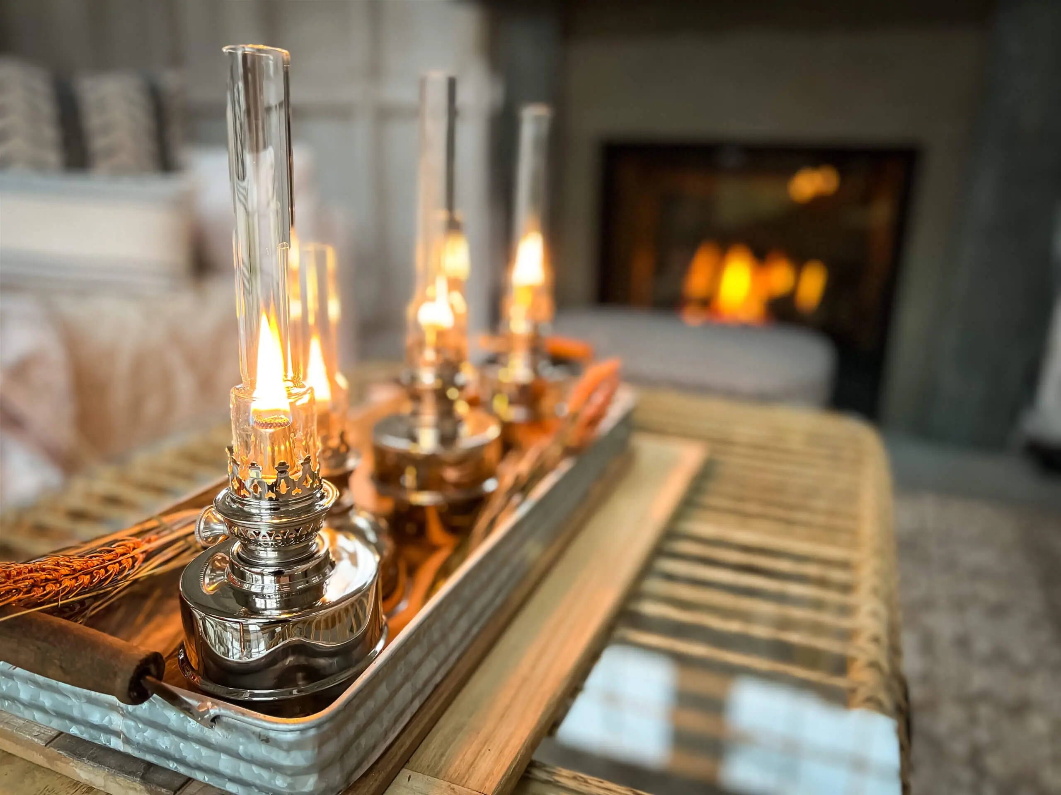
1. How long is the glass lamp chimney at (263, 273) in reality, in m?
0.237
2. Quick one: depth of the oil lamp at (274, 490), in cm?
57.3
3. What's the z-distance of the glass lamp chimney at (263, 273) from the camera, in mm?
561
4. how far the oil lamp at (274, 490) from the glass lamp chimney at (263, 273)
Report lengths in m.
0.119
